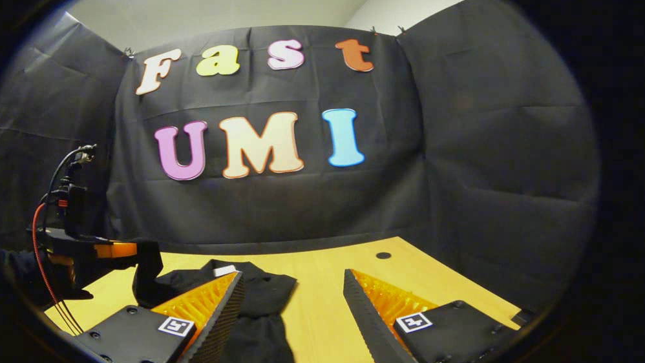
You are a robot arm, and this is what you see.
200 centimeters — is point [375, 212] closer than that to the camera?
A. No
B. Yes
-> B
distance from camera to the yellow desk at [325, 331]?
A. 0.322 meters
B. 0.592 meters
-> A
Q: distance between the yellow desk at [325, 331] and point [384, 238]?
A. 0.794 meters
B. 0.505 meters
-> A
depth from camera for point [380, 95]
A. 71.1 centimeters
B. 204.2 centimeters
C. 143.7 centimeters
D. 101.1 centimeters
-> D
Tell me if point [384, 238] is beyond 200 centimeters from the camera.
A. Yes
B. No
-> B
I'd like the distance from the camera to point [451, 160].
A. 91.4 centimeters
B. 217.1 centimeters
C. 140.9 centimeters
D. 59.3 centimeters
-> A
